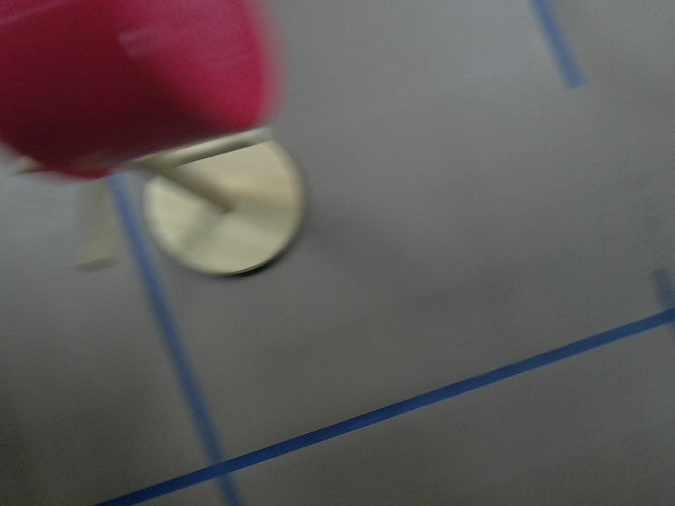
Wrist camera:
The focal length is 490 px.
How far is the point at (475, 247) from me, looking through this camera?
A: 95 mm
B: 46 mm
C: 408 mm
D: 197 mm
C
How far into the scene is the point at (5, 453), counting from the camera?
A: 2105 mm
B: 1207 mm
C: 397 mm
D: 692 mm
C
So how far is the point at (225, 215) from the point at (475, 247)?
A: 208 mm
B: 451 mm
A
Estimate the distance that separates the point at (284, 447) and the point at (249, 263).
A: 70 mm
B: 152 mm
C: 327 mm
B
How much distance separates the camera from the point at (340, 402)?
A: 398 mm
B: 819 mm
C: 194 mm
A
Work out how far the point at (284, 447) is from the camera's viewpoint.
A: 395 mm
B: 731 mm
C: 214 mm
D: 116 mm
A
